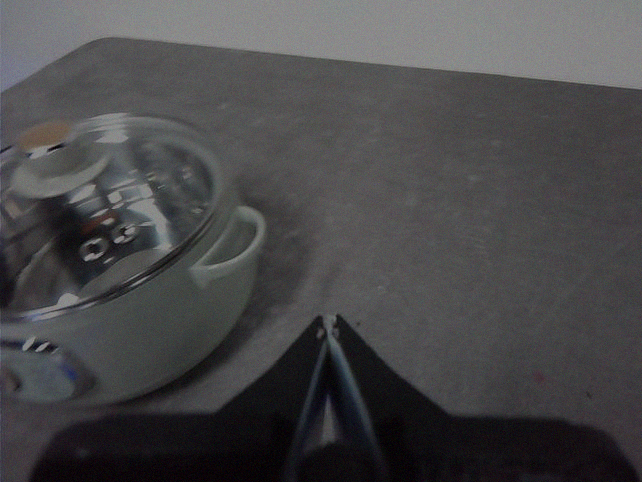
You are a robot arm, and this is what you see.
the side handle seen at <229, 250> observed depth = 35 cm
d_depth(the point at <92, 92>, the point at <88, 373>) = 46 cm
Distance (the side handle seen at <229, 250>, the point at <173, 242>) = 16 cm
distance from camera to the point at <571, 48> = 67 cm
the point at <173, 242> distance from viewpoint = 49 cm
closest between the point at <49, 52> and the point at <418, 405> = the point at <418, 405>
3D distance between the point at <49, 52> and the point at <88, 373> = 104 cm
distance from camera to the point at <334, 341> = 11 cm
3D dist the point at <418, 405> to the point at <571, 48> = 75 cm
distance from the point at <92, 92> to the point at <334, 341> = 84 cm
